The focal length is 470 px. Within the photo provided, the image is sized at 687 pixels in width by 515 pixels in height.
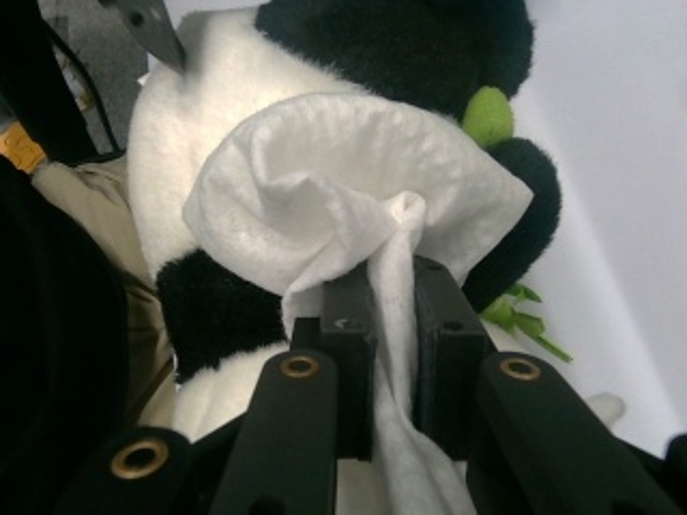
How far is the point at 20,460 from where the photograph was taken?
0.866ft

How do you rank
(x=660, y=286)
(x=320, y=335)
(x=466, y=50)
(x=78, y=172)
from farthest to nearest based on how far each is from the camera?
1. (x=78, y=172)
2. (x=660, y=286)
3. (x=466, y=50)
4. (x=320, y=335)

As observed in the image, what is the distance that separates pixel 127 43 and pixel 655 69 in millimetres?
1340

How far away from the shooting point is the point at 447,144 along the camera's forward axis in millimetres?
96

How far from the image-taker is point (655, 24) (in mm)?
292

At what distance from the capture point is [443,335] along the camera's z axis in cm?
7.4

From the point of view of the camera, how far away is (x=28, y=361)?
0.278 m

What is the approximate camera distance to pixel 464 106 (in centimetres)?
13.2

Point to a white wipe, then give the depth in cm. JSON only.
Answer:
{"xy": [353, 202], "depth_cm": 9.1}

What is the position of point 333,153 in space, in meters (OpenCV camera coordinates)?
(-0.002, -0.021, 0.095)

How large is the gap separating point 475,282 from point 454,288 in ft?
0.148

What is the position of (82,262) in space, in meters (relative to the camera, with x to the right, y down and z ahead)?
(-0.190, 0.004, 0.335)

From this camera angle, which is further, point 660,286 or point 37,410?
point 37,410

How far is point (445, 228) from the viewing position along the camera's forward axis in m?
0.109

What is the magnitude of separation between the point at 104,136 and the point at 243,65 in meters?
1.168

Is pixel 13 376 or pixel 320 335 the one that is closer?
pixel 320 335

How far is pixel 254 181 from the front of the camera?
9.3cm

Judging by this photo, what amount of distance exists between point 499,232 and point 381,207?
0.117 ft
